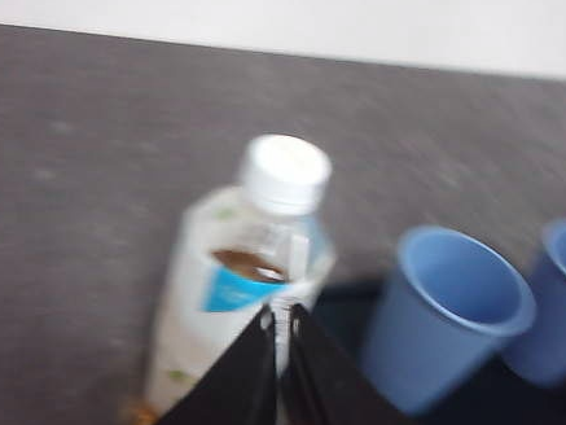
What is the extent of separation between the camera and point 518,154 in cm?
75.5

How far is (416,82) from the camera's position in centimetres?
84.8

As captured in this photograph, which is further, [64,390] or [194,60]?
[194,60]

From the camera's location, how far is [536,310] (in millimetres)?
425

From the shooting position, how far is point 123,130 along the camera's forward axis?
22.37 inches

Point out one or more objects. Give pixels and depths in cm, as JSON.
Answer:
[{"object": "jasmine bottle", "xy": [235, 280], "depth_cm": 22.4}]

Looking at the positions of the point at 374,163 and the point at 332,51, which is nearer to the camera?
the point at 374,163

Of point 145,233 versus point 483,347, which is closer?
point 483,347

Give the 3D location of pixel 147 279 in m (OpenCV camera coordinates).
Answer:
(-0.100, 0.049, 0.438)

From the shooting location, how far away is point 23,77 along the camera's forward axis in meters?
0.591

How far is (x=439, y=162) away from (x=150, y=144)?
1.097 feet

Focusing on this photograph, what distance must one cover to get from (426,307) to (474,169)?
398mm

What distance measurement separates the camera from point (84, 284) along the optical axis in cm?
42.0

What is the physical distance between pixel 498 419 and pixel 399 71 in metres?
0.561

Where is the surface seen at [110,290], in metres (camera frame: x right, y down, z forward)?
(-0.122, 0.056, 0.422)

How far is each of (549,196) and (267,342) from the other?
2.194ft

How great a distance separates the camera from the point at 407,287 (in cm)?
34.9

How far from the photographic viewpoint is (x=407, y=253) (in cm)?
36.5
